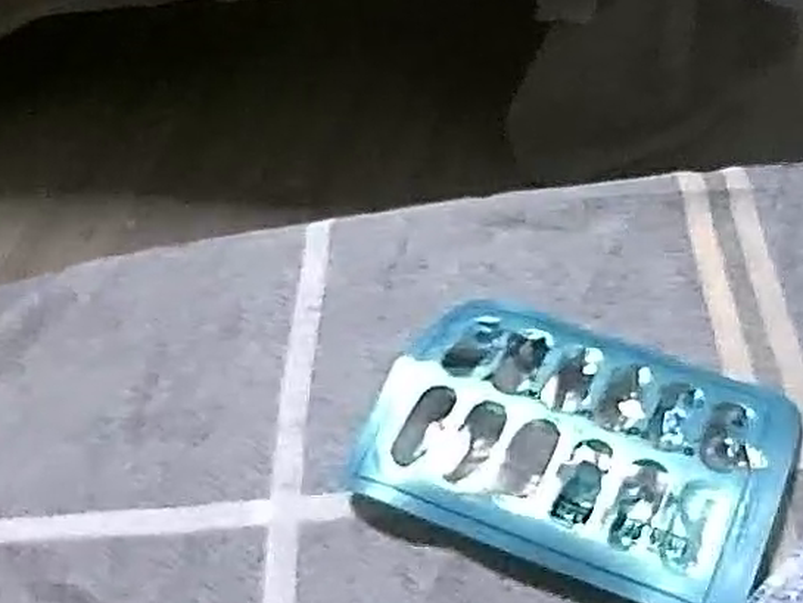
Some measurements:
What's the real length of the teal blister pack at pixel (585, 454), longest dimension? roughly 3.9 inches
